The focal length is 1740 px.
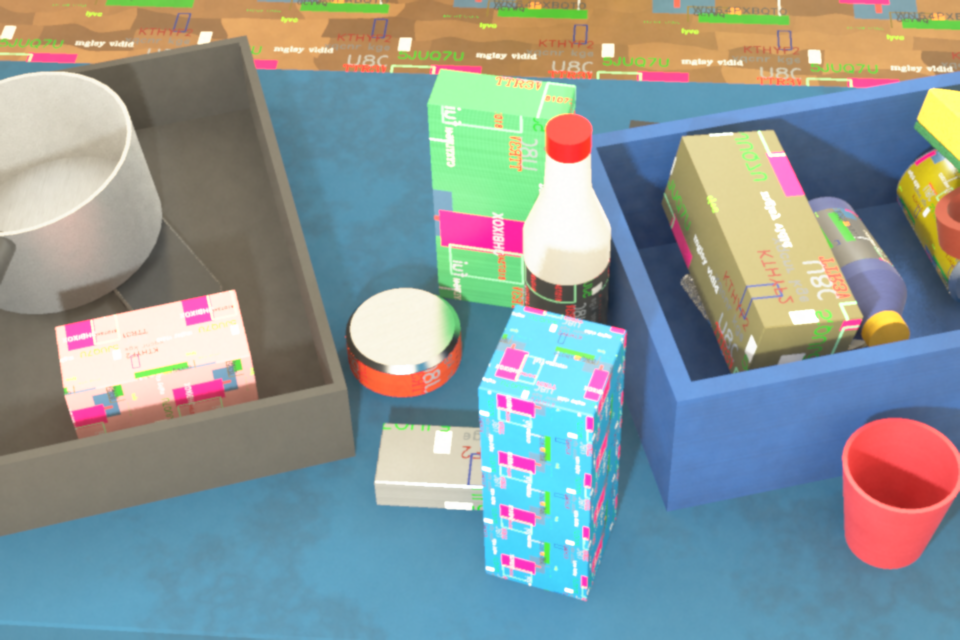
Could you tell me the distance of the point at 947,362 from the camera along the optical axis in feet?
3.791

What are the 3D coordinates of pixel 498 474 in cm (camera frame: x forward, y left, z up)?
(109.0, -1.2, -9.7)

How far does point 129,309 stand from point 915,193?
609 mm

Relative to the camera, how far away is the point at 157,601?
46.08 inches

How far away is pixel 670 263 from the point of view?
4.477 feet

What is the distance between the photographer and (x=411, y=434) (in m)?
1.226

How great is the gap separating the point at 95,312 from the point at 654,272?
17.09 inches

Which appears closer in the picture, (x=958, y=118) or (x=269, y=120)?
(x=958, y=118)

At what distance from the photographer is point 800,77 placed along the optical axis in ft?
9.155

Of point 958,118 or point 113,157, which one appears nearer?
point 958,118

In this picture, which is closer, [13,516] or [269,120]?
[13,516]

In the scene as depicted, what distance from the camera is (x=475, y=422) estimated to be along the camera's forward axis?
1.267 m

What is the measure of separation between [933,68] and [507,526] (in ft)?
6.205

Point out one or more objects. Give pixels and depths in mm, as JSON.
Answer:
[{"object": "bottle", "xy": [567, 230], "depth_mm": 1170}]

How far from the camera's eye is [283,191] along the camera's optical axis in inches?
52.21

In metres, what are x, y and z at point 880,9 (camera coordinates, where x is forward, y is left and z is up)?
(2.902, -0.667, 0.517)

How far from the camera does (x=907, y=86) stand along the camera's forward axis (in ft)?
4.334

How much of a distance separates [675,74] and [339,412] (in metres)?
1.710
